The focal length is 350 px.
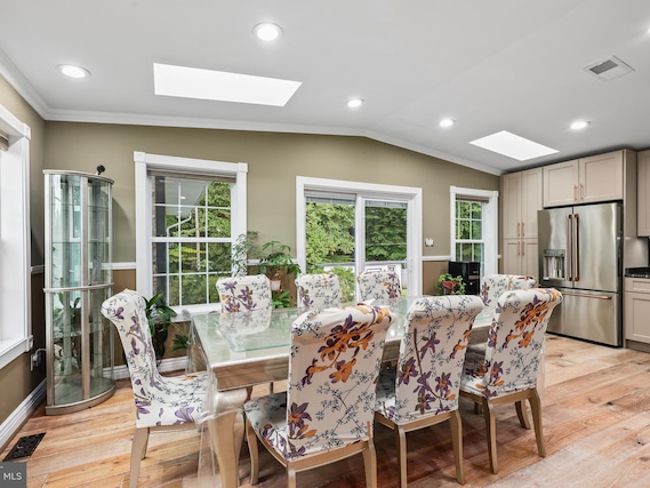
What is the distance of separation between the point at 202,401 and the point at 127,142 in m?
2.56

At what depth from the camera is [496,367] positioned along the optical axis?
1.94 m

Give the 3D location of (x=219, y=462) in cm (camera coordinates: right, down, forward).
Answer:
(-45, 93, 150)

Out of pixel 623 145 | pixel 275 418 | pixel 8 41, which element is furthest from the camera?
pixel 623 145

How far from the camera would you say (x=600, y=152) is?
4428 mm

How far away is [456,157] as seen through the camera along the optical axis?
5.07 m

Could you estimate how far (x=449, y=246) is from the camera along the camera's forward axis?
201 inches

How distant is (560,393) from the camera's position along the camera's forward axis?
300 cm

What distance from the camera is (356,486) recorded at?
1.83m

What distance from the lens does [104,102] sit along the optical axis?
2.90 metres

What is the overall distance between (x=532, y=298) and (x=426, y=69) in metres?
1.85

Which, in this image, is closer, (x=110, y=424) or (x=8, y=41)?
(x=8, y=41)

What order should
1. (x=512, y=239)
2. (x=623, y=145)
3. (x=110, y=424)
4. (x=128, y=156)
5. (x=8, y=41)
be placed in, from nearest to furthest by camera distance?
(x=8, y=41) < (x=110, y=424) < (x=128, y=156) < (x=623, y=145) < (x=512, y=239)

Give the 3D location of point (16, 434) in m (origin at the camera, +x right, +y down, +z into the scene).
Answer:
(-2.02, 1.25, 2.25)

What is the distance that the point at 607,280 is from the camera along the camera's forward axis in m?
4.27

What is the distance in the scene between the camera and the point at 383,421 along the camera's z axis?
182cm

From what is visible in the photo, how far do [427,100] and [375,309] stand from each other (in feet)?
8.66

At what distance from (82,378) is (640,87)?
5036mm

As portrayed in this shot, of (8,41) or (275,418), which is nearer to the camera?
(275,418)

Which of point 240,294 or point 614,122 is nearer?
point 240,294

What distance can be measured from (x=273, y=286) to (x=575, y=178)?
405 cm

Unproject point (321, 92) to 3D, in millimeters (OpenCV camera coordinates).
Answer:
(-32, -1311, 3049)

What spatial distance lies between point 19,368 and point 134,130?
7.00 feet
